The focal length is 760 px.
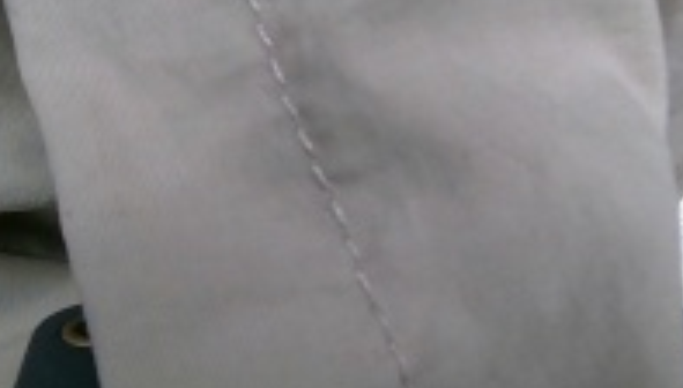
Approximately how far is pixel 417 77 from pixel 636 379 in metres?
0.031

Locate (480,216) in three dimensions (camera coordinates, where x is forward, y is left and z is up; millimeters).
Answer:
(63, -11, -2)

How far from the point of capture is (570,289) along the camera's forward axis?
62 millimetres

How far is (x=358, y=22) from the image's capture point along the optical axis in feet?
0.215

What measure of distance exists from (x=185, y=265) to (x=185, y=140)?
0.011 meters

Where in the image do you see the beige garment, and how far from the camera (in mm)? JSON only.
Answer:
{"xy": [344, 230], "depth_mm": 63}

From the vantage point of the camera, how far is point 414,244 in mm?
63

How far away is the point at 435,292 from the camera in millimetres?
62

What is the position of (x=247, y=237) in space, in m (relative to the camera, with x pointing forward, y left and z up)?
(0.063, 0.008, -0.004)

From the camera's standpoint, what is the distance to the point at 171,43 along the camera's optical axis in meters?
0.066

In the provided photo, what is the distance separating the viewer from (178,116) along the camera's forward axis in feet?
0.212

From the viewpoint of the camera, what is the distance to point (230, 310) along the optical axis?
0.202ft

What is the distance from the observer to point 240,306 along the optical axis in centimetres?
6.2
